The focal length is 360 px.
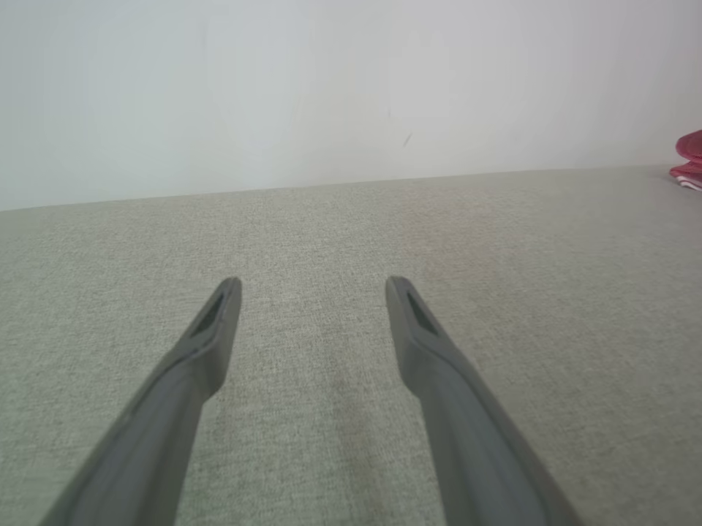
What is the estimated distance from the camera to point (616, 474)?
0.136 meters

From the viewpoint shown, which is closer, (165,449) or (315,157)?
(165,449)

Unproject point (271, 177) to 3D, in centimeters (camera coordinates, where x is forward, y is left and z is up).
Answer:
(51.0, 11.5, 12.5)

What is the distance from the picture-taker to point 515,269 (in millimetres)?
235

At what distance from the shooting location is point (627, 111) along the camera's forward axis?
62.5 cm

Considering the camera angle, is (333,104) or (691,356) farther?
(333,104)

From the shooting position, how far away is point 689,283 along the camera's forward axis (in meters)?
0.235

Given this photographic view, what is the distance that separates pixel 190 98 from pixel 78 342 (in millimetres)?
372

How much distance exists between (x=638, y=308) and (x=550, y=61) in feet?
1.560

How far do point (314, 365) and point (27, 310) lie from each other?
6.61 inches

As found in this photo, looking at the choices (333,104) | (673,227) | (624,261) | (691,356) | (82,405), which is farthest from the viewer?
(333,104)

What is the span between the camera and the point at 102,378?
0.144 metres

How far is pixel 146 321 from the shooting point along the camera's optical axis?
0.173 meters

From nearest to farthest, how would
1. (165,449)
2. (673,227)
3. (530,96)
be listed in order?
1. (165,449)
2. (673,227)
3. (530,96)

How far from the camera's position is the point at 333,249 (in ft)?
0.793

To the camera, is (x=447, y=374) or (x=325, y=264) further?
(x=325, y=264)

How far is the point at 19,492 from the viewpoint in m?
0.105

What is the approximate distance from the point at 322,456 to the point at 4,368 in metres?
0.156

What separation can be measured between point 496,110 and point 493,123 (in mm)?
18

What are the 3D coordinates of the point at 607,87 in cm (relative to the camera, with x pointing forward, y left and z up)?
(59.2, -39.9, 27.5)

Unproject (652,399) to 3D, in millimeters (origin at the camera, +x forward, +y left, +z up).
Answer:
(164, -134, -61)

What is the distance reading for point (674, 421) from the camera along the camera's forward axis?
0.156m

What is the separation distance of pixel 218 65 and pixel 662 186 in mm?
506
